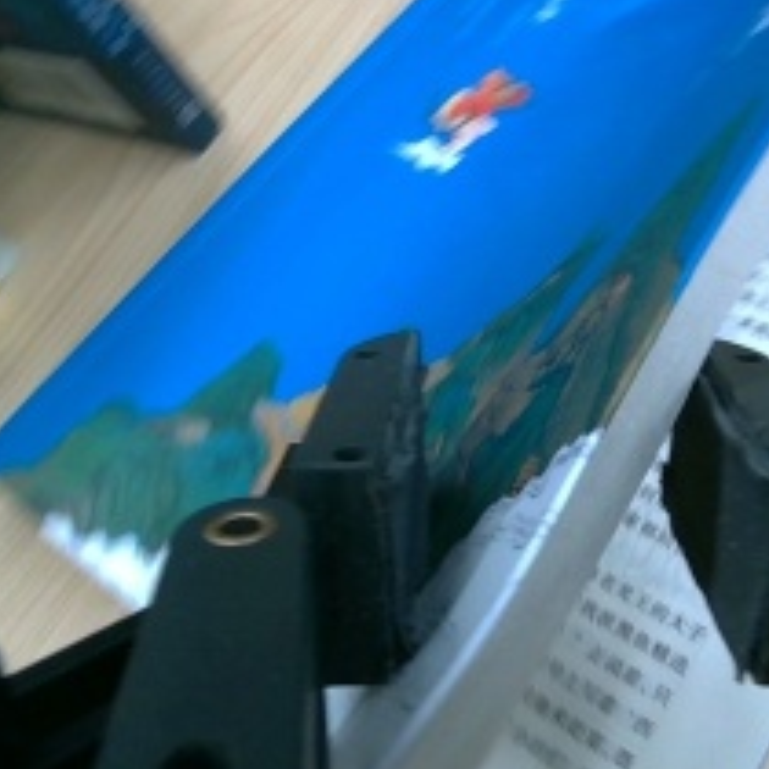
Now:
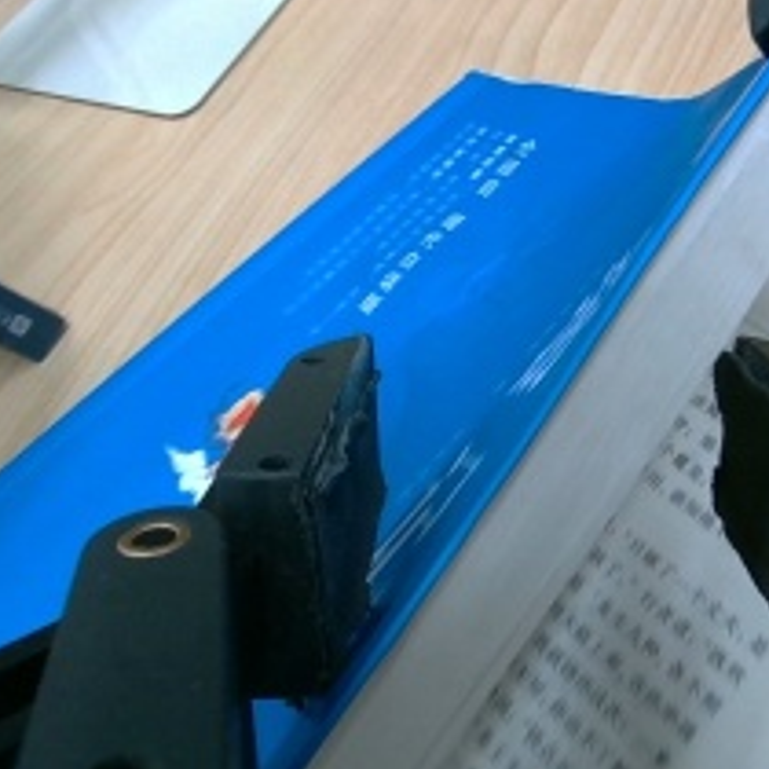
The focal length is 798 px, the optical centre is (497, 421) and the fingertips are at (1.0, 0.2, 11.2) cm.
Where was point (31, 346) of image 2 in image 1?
[193, 137]
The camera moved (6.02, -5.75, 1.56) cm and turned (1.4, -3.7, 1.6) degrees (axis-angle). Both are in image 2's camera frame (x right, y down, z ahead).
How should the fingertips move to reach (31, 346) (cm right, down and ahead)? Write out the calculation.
Same point in image 1: (193, 137)
Lens distortion: small
With the camera's turn undone = (193, 137) rotated by (-1.4, 3.7, -1.6) degrees = (246, 172)
Shift in x = 246 − 31 = 215 px
Pixels from centre = 246 − 497 = -251 px
Depth = (focal length × move right − pixels from centre × move ahead) / shift = (798 × 6.02 − (-251) × 1.56) / 215 = (4803.96 − (-391.56)) / 215 = 5195.52 / 215 = 24.2 cm
Right of the camera = (x − centre x) × depth / focal length = (31 − 497) × 24.2 / 798 = -14.1 cm
Down from the camera = (y − centre y) × depth / focal length = (346 − 421) × 24.2 / 798 = -2.3 cm
From the fingertips = (right, down, depth) − fingertips = (-14.1, -2.3, 24.2) − (1.0, 0.2, 11.2) = (-15.1, -2.5, 13.0) cm
Between the fingers? no
